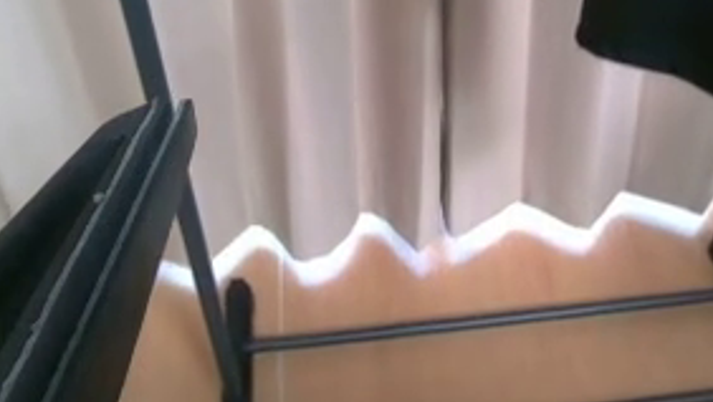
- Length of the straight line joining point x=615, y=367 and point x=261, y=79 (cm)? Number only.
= 63.1
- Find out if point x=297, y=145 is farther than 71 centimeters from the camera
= Yes.
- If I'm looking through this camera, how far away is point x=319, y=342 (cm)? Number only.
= 121.2
